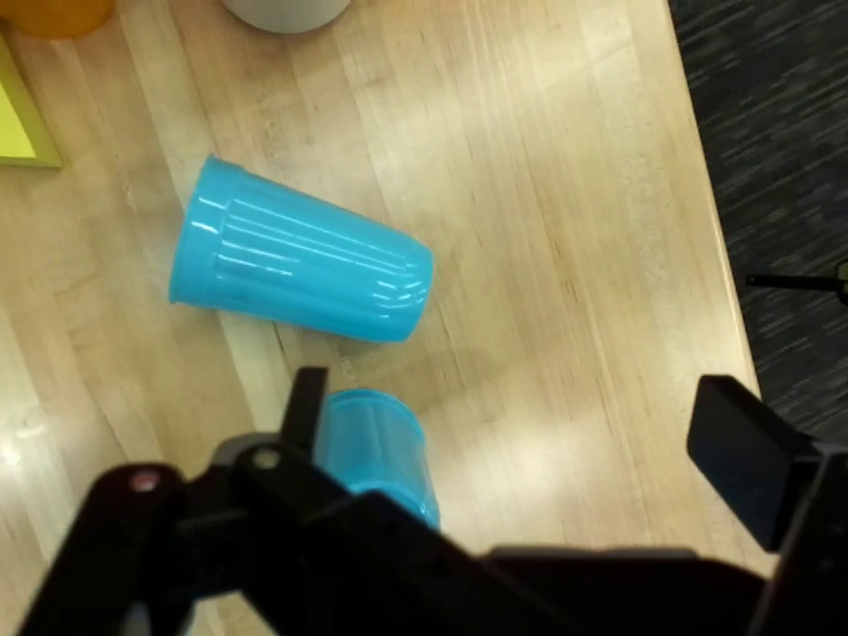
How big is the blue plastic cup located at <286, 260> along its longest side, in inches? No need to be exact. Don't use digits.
Five inches

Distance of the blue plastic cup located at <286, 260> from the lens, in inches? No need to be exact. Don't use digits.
Twelve inches

